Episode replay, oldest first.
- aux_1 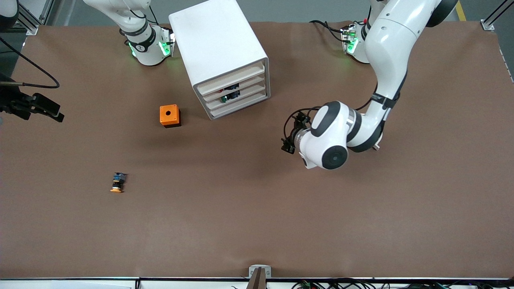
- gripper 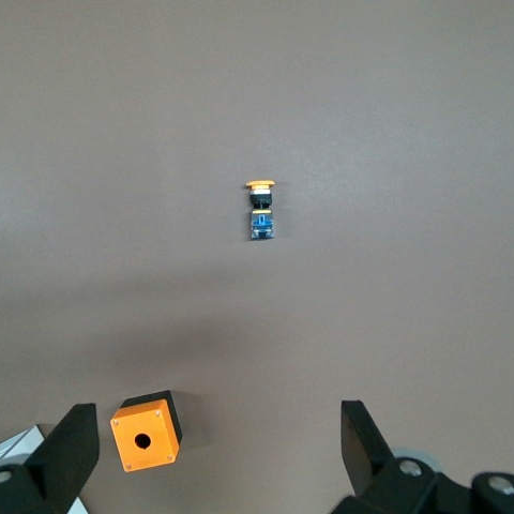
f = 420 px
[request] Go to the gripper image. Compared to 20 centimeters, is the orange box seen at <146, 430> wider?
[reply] No.
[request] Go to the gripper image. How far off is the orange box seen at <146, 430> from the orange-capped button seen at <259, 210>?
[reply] 33.2 centimeters.
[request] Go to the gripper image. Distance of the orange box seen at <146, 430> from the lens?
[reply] 55.5 centimeters.
